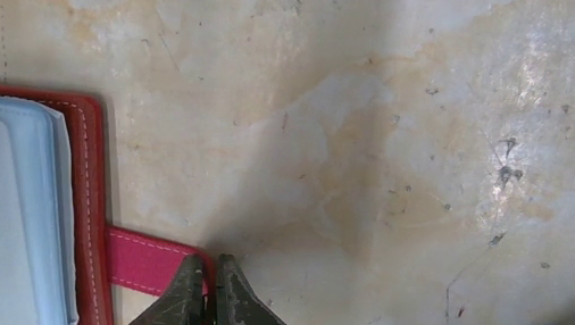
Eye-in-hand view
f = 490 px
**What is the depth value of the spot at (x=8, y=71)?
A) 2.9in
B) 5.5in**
B

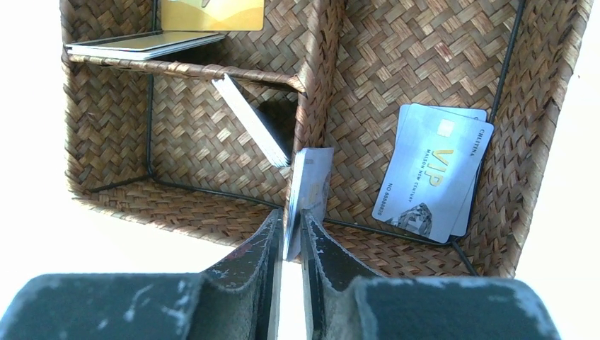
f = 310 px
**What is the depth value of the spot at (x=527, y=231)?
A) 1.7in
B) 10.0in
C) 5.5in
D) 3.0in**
C

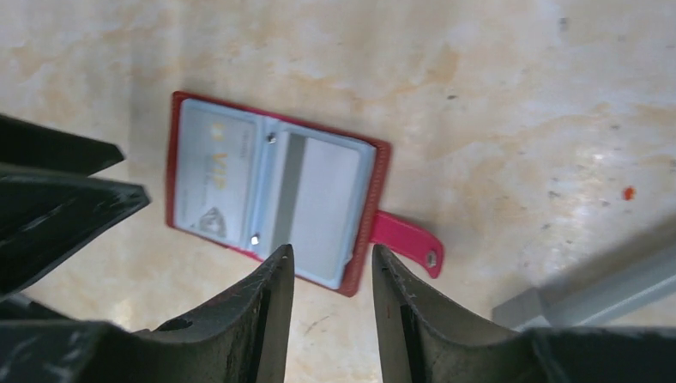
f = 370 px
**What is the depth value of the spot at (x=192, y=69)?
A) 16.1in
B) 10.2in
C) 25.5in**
B

